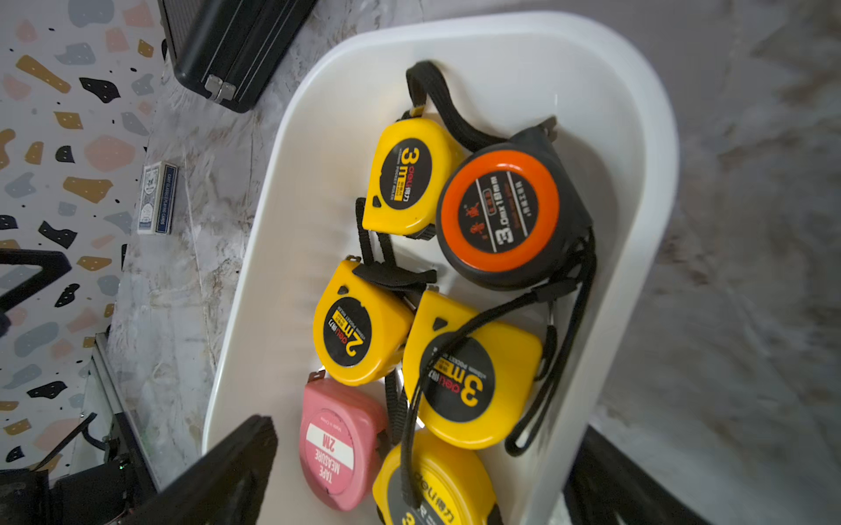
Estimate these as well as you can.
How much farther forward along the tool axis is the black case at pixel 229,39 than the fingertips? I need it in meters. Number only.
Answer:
0.224
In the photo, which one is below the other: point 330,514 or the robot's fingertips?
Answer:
Point 330,514
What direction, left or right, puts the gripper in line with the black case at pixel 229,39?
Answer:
left
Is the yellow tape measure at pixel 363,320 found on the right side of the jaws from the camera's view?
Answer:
No
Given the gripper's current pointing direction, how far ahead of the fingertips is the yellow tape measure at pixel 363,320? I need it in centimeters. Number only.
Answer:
6.0
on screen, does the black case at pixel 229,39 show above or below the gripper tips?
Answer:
Above
